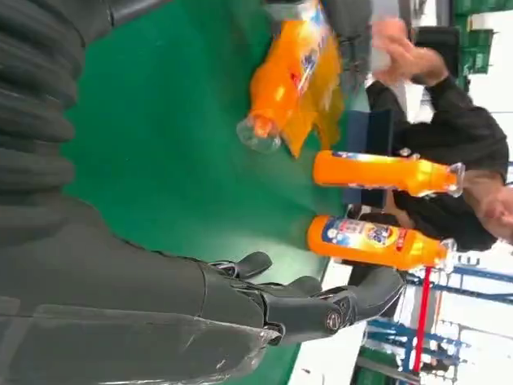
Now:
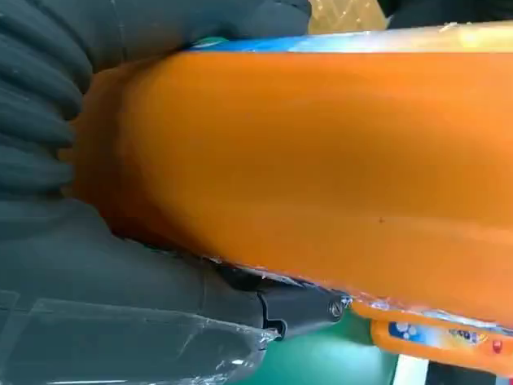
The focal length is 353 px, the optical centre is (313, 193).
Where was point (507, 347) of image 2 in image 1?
[406, 246]
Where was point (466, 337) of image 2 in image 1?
[379, 241]
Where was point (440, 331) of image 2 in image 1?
[360, 236]
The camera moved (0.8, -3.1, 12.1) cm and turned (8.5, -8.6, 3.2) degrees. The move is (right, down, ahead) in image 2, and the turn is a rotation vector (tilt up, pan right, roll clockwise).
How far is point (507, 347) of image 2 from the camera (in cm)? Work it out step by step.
Match in image 1: (406, 246)
Lens distortion: small
Corrected for the turn = (406, 246) rotated by (-8.5, 8.6, -3.2) degrees = (475, 298)
Parallax in y = 298 - 347 = -49 px
Pixels from centre = 298 - 193 = 105 px
Depth = (focal length * move down - pixels from centre * move ahead) / parallax = (353 * (-3.1) - 105 * 12.1) / (-49) = (-1094.3 - 1270.5) / (-49) = -2364.8 / (-49) = 48.3 cm
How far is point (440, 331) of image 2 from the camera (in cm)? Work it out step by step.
Match in image 1: (360, 236)
Lens distortion: small
Corrected for the turn = (360, 236) rotated by (-8.5, 8.6, -3.2) degrees = (422, 289)
Parallax in y = 289 - 331 = -42 px
Pixels from centre = 289 - 193 = 96 px
Depth = (focal length * move down - pixels from centre * move ahead) / parallax = (353 * (-3.1) - 96 * 12.1) / (-42) = (-1094.3 - 1161.6) / (-42) = -2255.9 / (-42) = 53.7 cm
